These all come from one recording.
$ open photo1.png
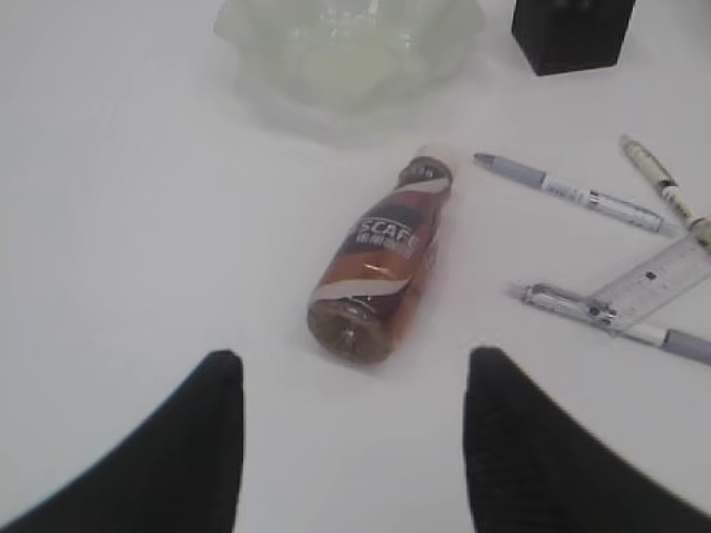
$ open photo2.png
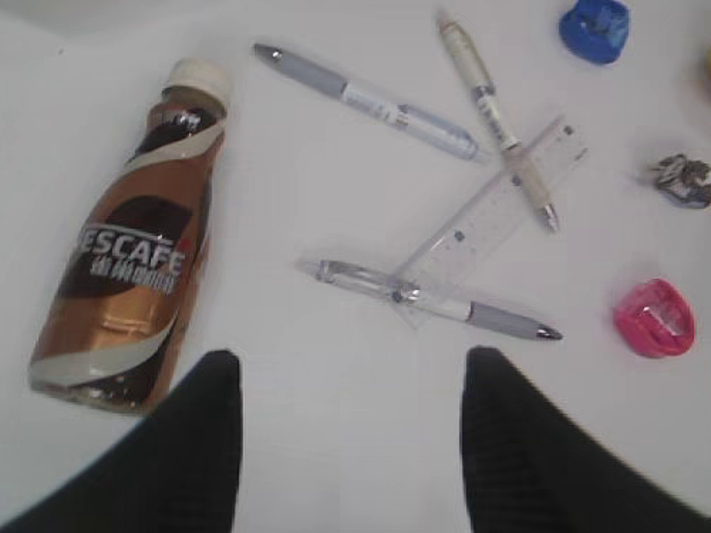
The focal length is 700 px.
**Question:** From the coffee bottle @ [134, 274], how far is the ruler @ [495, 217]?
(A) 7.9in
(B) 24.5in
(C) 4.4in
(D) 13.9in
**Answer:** (A) 7.9in

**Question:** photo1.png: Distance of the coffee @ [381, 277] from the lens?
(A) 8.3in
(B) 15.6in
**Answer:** (B) 15.6in

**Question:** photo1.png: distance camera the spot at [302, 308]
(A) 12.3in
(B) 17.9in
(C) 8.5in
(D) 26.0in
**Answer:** (B) 17.9in

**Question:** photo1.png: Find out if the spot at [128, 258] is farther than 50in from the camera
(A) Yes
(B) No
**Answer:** (B) No

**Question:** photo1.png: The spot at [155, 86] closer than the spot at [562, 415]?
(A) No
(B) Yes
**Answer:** (A) No

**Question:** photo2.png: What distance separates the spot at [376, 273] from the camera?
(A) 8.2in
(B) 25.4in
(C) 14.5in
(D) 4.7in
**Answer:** (C) 14.5in

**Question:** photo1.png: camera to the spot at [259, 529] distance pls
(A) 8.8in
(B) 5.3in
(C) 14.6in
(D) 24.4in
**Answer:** (C) 14.6in

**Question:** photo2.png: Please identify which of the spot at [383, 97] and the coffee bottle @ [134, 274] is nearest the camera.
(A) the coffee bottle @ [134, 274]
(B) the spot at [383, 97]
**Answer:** (A) the coffee bottle @ [134, 274]

